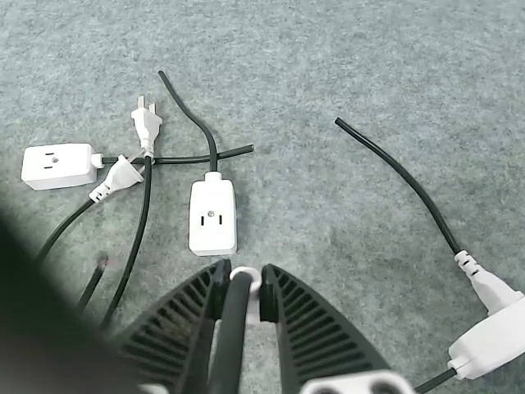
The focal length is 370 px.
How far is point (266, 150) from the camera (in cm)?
28.3
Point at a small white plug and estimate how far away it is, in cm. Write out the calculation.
Pixel: (148, 122)
Edges: (136, 130), (161, 122)
Span in the image = √((161 − 136)² + (130 − 122)²) = 26 px
True span ≈ 2.2 cm
Distance = focal length × true span / span in the image = 370 × 2.2 / 26 = 31.3 cm
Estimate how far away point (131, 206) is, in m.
0.280
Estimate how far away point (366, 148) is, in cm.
27.2
